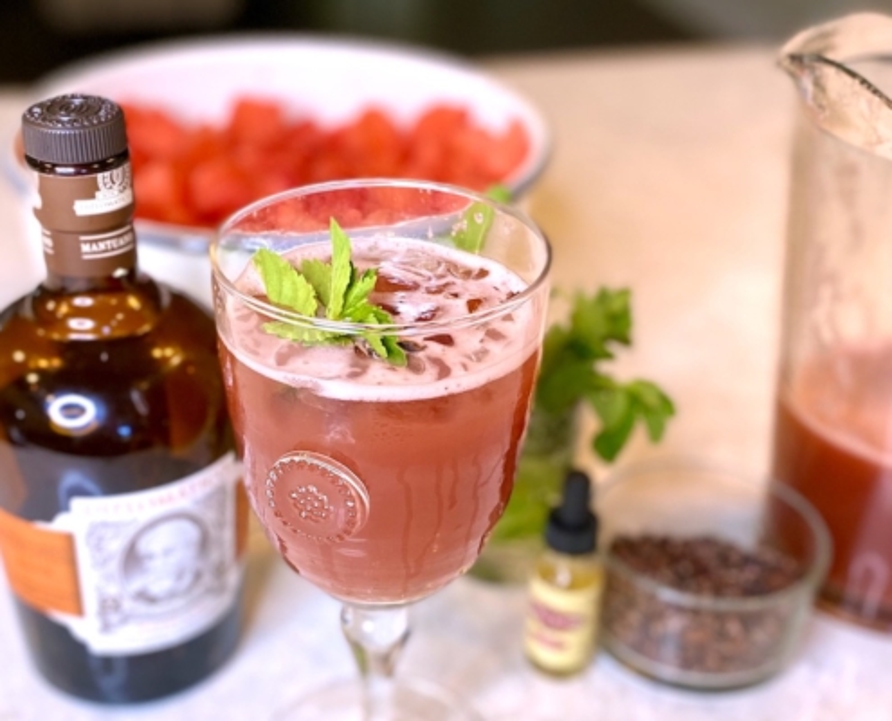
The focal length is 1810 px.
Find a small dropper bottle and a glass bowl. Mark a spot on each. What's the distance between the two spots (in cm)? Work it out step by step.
Small dropper bottle: pixel (566, 586), depth: about 63.5 cm
Glass bowl: pixel (707, 572), depth: about 66.6 cm
Gap across the image: about 5.4 cm
Depth gap = 66.6 - 63.5 = 3.1 cm
Distance = sqrt(gap across the image^2 + depth gap^2) = sqrt(5.4^2 + 3.1^2) = 6.2 cm
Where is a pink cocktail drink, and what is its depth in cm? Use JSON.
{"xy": [379, 397], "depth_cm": 51.7}
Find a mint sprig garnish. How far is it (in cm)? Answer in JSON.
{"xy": [327, 298], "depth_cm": 53.1}
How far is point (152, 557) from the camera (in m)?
0.60
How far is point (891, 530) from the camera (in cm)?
66.2
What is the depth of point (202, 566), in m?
0.62
